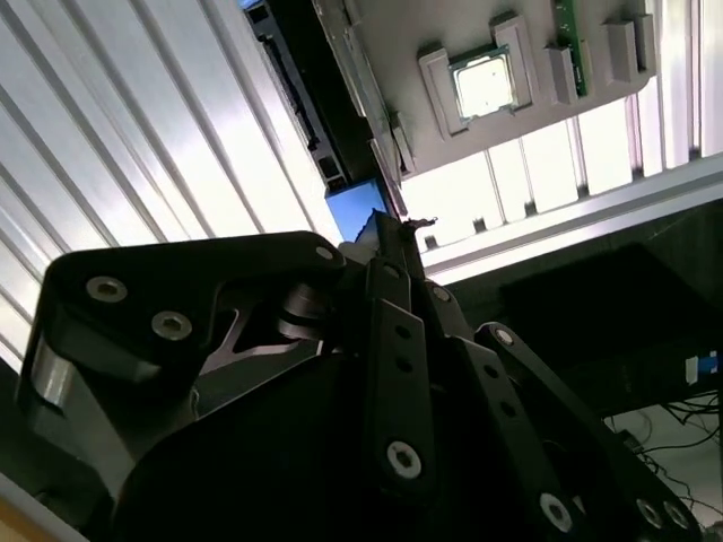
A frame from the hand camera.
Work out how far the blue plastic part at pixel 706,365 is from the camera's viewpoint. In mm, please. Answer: Somewhere near 964 mm.
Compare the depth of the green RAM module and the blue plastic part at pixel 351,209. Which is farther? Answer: That would be the green RAM module.
